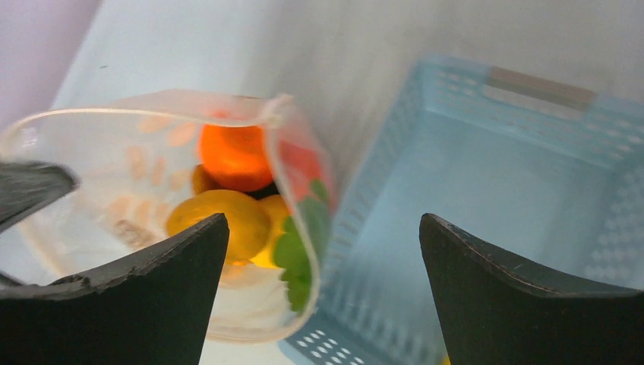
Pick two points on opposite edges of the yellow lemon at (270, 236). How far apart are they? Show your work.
True span ≈ 6.5 cm
Edges: (266, 267), (276, 194)
Span in pixels = sqrt((276 - 266)^2 + (267 - 194)^2) = 74 px
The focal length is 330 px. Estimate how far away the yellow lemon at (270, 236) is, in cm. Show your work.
Distance = focal length * true span / span in pixels = 330 * 6.5 / 74 = 29.0 cm
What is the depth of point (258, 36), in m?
0.486
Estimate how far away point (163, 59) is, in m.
0.537
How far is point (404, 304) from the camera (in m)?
0.322
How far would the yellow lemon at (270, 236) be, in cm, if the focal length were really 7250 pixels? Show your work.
Distance = focal length * true span / span in pixels = 7250 * 6.5 / 74 = 636.8 cm
